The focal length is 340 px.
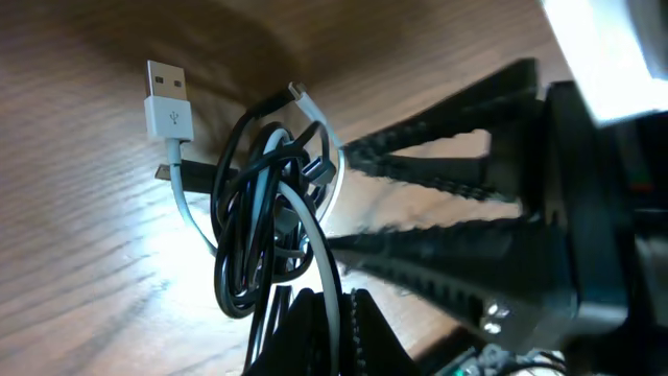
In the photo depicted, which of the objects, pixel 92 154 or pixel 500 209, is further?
pixel 500 209

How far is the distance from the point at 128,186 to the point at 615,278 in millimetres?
187

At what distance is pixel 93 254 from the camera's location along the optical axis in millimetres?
165

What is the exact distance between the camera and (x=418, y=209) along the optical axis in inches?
9.78

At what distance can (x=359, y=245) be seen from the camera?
0.406 ft

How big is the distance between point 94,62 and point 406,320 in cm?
27.1

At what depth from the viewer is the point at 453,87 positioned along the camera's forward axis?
0.226 meters

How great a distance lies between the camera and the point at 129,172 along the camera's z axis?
0.527 ft

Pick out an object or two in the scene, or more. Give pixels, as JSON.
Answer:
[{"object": "white cable", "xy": [176, 183]}]

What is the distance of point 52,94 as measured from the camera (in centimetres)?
13.9

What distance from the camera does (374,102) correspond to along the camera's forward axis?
204 millimetres

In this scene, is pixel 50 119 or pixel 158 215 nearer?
pixel 50 119

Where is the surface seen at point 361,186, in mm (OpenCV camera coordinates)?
(16, -1, 220)

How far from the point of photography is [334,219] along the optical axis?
22.0cm

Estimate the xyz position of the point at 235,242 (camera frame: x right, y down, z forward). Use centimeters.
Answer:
(-3.3, 1.8, 11.1)

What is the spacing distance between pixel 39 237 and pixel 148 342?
0.269 feet

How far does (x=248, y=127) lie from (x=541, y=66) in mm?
224

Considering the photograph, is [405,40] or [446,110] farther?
[405,40]
